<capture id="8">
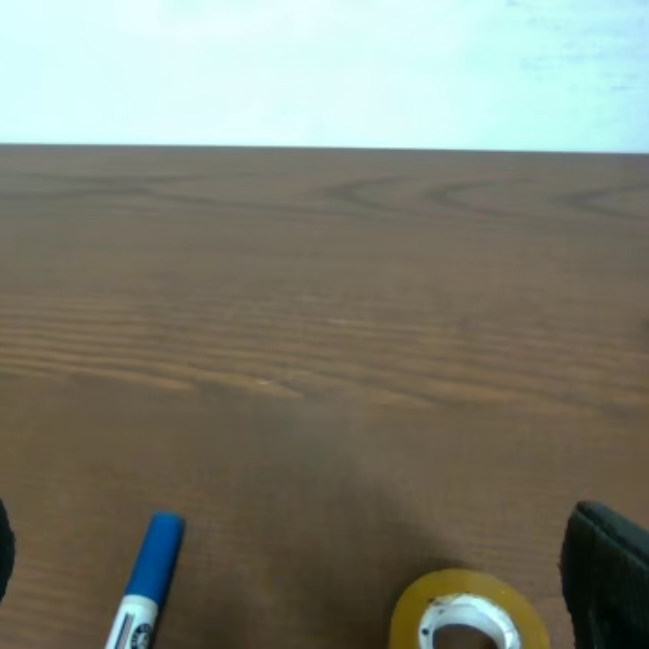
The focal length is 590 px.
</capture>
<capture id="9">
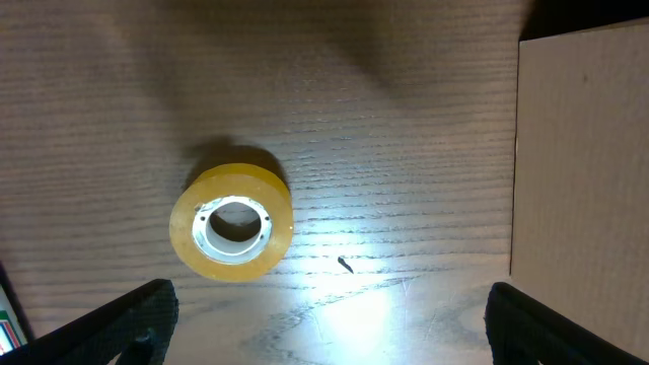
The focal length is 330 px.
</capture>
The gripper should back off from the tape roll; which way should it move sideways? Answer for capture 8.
left

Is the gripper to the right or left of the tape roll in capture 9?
right

